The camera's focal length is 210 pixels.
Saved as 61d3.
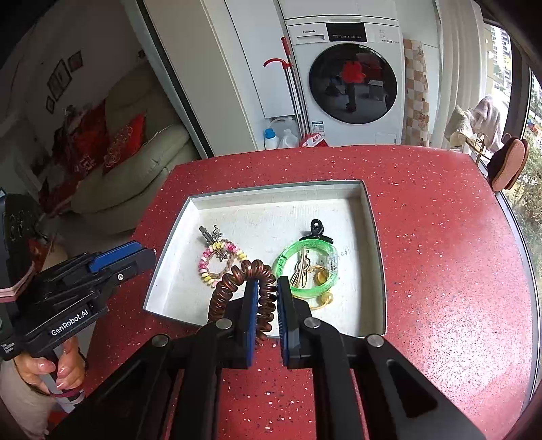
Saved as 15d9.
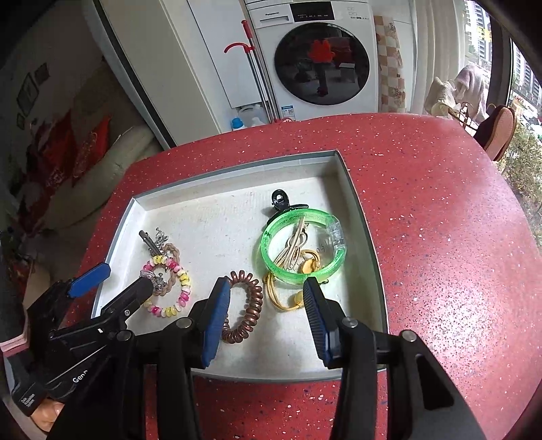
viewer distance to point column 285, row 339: 15.0 centimeters.
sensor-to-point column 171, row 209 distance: 27.4 centimeters.
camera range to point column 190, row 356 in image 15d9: 6.4 centimeters.
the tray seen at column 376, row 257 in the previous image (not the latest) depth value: 20.9 centimeters.
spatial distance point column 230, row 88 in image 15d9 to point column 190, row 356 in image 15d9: 125.5 centimeters.
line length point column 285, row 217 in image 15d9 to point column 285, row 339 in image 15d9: 11.0 centimeters.
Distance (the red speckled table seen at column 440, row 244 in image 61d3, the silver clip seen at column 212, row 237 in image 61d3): 33.4 centimeters.
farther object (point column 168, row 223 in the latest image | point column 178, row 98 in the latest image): Point column 178, row 98 in the latest image.
